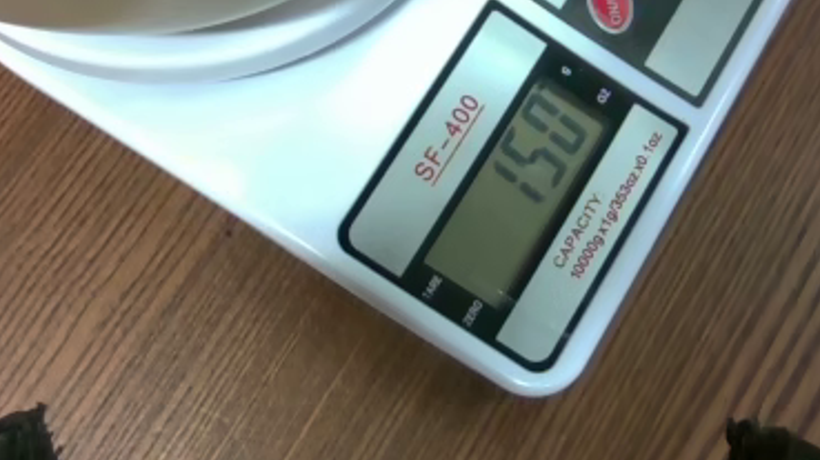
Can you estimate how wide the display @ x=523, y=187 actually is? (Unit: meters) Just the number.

0.020

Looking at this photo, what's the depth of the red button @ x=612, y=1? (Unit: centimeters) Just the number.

17.1

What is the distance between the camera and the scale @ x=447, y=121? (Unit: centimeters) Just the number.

16.3

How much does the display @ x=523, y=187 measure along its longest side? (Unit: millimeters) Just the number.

51

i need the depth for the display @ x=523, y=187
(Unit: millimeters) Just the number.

163

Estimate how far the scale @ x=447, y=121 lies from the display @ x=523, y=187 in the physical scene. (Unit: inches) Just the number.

0.9

